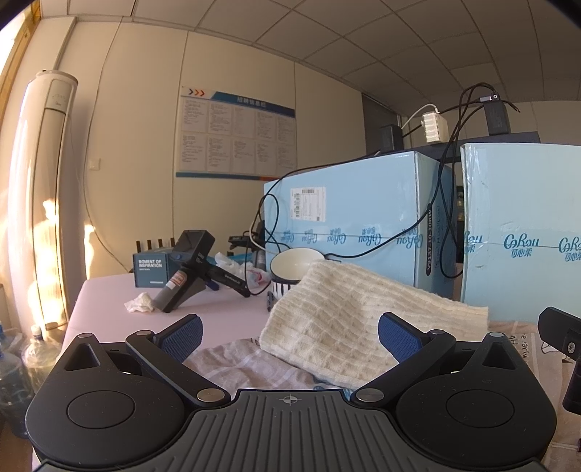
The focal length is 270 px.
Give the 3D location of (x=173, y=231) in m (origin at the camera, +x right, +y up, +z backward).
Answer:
(-0.891, 0.132, -1.887)

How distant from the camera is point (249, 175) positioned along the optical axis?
2.25m

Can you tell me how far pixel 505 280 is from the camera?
28.0cm

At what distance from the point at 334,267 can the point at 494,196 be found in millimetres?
243

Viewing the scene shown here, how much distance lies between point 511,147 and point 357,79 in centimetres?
327.1

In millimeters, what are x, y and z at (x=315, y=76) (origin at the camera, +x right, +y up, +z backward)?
(262, 1974, -2633)

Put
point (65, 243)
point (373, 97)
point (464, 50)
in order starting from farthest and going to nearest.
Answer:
point (373, 97) → point (464, 50) → point (65, 243)

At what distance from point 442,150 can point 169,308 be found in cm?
57.7

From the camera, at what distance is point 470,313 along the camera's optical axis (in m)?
0.27

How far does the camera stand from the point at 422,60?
2.18m

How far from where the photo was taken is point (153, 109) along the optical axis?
167.9 cm

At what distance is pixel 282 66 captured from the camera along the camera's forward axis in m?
2.35

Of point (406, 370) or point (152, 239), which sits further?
point (152, 239)

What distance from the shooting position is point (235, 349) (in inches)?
11.06

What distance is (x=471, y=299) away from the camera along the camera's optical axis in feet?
1.04

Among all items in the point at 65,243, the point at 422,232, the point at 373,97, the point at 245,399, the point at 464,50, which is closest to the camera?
the point at 245,399

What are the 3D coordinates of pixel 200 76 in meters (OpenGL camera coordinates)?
(-0.779, 1.471, -1.867)

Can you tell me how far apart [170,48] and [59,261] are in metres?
1.88

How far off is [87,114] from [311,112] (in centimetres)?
217.2

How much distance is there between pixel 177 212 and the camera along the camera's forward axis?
1.90 metres

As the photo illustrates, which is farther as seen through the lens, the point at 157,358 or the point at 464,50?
the point at 464,50

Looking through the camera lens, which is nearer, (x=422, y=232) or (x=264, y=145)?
(x=422, y=232)

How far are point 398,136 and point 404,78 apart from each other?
304.4 centimetres
